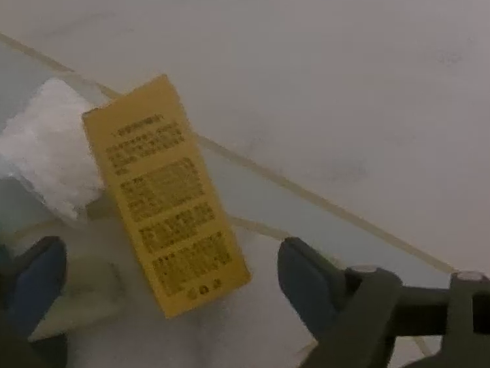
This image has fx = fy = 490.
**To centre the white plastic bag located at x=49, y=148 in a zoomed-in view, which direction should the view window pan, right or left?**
left

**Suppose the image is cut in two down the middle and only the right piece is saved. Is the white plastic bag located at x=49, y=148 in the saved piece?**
no

